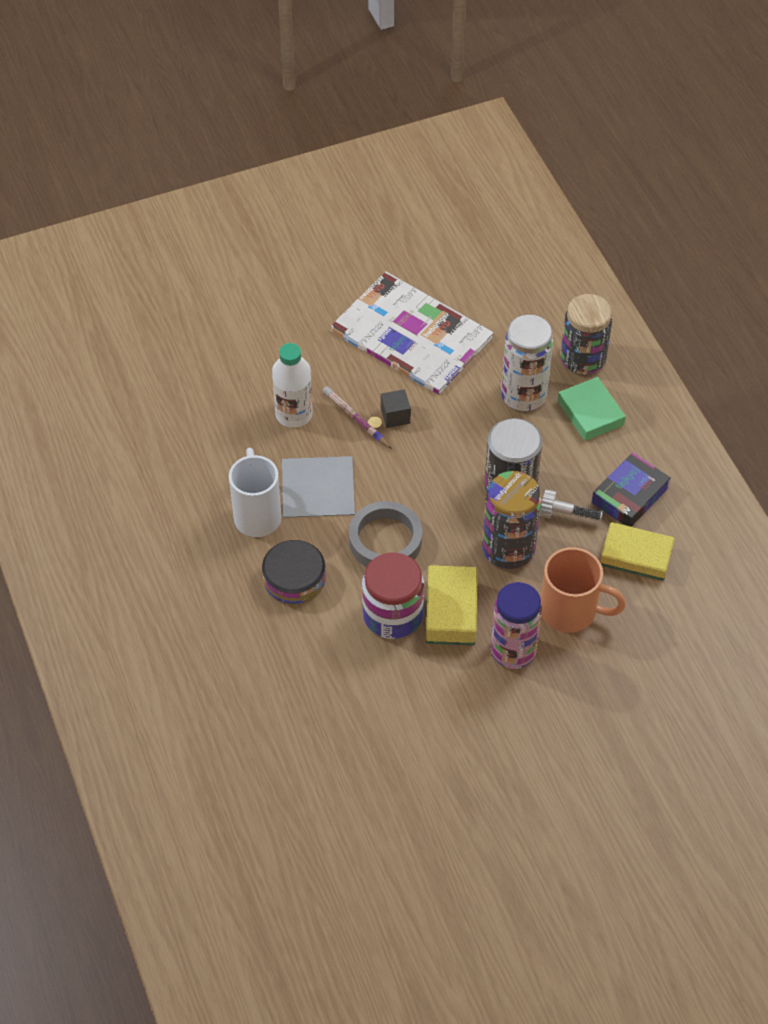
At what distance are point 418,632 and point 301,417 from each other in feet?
1.25

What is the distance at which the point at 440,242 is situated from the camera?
2.87 m

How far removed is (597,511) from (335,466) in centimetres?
37.1

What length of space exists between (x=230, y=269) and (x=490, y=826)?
3.253ft

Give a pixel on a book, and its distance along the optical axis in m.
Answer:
(411, 332), 2.752 m

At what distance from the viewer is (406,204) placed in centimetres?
291.5

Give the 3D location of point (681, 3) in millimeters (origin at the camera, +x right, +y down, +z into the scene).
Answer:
(698, -1193, 4378)

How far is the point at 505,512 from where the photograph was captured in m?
2.42

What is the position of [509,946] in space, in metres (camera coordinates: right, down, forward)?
(0.150, 0.518, 2.225)

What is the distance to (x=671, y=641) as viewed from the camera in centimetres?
246.5

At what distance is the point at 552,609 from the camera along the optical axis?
2.44 meters

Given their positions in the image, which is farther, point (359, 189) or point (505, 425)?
point (359, 189)

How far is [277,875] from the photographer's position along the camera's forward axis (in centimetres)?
227.7

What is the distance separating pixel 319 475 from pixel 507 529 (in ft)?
1.03

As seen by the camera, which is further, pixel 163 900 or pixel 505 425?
pixel 505 425

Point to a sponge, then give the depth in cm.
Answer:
(451, 605), 245.2 cm

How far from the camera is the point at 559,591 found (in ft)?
7.88

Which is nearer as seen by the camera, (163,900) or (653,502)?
(163,900)

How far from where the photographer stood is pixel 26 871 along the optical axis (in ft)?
10.29
